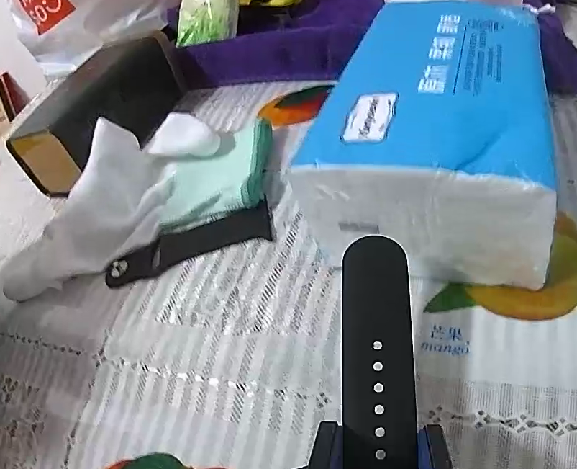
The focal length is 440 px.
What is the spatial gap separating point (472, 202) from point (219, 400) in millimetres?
113

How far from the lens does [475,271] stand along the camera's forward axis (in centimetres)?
15.2

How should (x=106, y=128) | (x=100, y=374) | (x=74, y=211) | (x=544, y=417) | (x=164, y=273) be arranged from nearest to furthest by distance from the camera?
(x=544, y=417)
(x=100, y=374)
(x=164, y=273)
(x=74, y=211)
(x=106, y=128)

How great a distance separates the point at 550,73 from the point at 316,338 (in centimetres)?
20.8

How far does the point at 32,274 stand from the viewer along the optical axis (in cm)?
22.8

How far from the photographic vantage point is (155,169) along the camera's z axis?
0.259 meters

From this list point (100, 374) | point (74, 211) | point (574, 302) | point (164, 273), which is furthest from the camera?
point (74, 211)

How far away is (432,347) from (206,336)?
0.298ft

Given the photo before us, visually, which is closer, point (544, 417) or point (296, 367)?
point (544, 417)

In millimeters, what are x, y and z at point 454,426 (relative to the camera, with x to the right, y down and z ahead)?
(52, 60, 124)

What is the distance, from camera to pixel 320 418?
0.140 meters

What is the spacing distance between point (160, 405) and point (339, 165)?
114mm

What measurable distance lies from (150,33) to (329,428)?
0.312m

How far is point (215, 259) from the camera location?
207 mm

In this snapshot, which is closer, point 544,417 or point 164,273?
point 544,417

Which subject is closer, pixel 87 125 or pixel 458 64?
pixel 458 64

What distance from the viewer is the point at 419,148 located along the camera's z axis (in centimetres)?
13.2

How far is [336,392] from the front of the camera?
0.145 m

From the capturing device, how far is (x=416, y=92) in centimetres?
15.0

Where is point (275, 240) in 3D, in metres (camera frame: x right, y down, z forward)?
(-0.006, 0.003, 0.204)

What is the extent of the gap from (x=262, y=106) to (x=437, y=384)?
0.716 feet

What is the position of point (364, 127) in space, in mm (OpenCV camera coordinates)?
(24, -36, 146)

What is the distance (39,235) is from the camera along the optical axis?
28.8 centimetres
